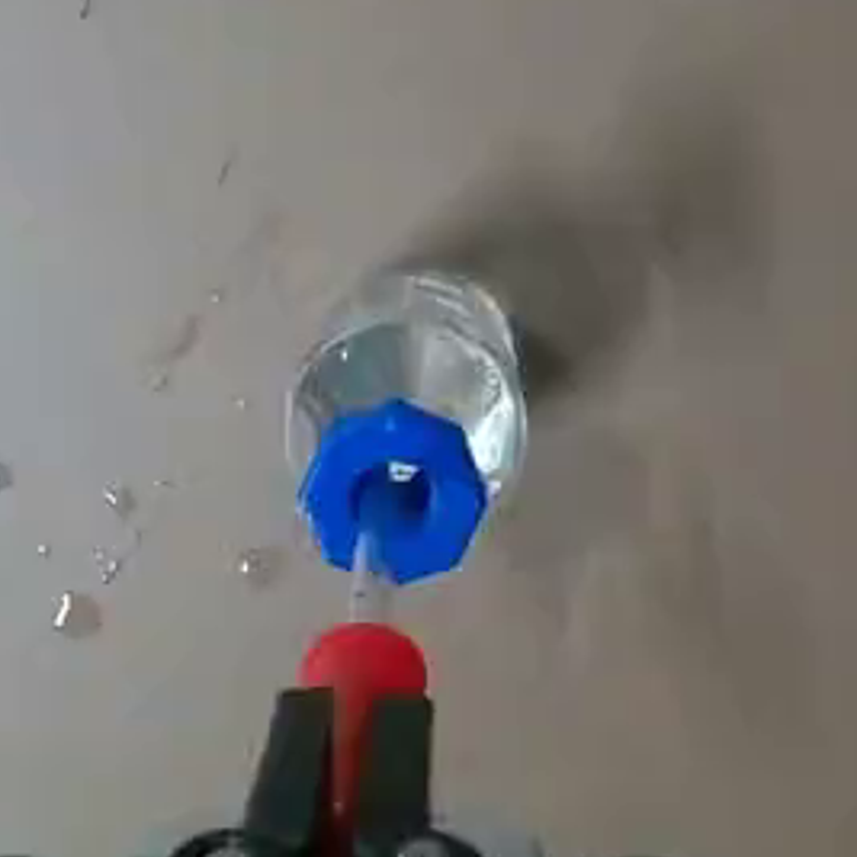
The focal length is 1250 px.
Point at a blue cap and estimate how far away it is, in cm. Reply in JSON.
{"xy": [418, 508], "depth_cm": 24.2}
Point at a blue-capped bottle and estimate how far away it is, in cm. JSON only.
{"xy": [406, 402], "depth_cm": 24.5}
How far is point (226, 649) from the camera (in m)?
0.362
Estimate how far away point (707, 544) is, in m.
0.353
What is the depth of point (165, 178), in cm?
33.1
